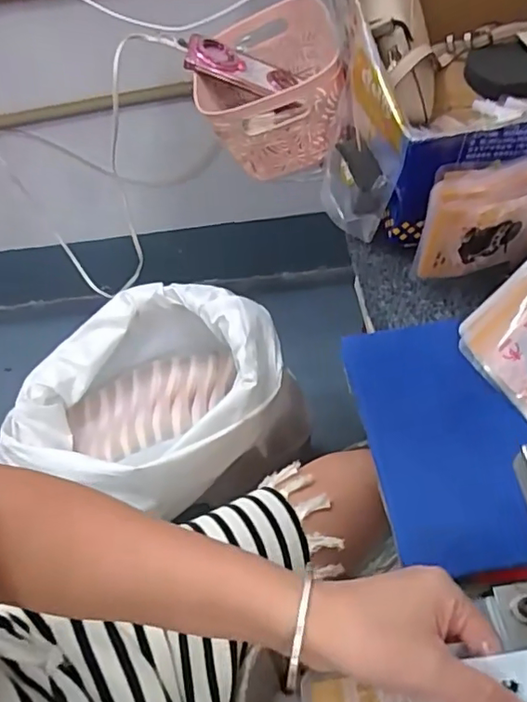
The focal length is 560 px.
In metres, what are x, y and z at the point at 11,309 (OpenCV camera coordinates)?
(-0.649, -0.114, 1.427)

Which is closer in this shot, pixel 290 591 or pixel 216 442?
pixel 290 591

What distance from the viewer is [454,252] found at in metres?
0.49

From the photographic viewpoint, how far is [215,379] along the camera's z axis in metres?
0.93

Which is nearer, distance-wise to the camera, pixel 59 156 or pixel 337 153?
pixel 337 153

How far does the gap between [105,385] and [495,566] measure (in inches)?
28.03

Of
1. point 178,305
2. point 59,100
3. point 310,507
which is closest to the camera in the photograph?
point 310,507

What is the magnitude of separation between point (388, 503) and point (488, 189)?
0.26 metres

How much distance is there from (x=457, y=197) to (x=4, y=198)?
101.3 cm

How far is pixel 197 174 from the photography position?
1160mm

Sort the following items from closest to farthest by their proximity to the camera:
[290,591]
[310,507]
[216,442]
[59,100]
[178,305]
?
1. [290,591]
2. [310,507]
3. [216,442]
4. [178,305]
5. [59,100]

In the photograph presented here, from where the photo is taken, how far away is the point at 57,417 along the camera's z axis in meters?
0.87

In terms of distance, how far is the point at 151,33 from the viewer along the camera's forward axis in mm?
653

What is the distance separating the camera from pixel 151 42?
66.0cm

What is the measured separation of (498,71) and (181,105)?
0.56 metres

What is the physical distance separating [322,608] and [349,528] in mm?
245

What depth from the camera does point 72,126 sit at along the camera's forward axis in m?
1.04

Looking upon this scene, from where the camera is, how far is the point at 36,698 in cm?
35.9

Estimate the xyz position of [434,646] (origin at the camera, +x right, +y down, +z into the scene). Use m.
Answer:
(0.085, 0.146, 0.291)

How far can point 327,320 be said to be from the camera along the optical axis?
1389 mm

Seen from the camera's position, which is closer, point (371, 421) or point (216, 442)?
point (371, 421)

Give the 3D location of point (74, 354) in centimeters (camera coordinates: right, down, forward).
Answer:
(-29.5, 0.2, 87.0)

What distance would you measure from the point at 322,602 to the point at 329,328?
1105mm
